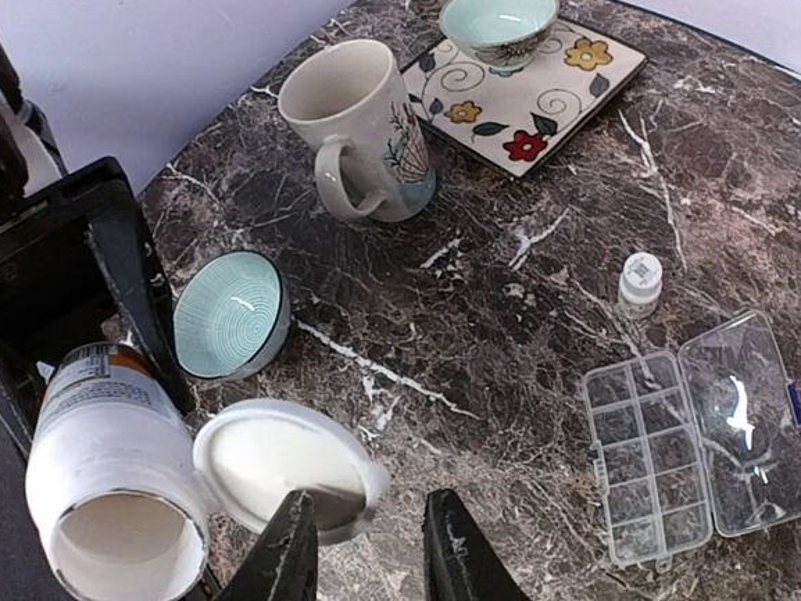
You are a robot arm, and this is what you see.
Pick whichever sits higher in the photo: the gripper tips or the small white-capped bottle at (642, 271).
the small white-capped bottle at (642, 271)
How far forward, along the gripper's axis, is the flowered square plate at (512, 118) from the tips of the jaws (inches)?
~14.6 inches
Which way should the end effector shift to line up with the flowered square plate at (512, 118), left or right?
right
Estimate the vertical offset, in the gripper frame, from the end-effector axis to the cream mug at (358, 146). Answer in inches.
up by 1.0 inches
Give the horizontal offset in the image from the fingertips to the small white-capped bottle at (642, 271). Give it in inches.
right by 6.6 inches
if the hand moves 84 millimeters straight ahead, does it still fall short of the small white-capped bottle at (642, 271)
yes
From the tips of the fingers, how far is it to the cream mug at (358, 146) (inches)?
~10.6 inches
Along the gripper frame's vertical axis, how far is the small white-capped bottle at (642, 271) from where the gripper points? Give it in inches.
down by 1.1 inches
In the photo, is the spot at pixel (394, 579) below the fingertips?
yes
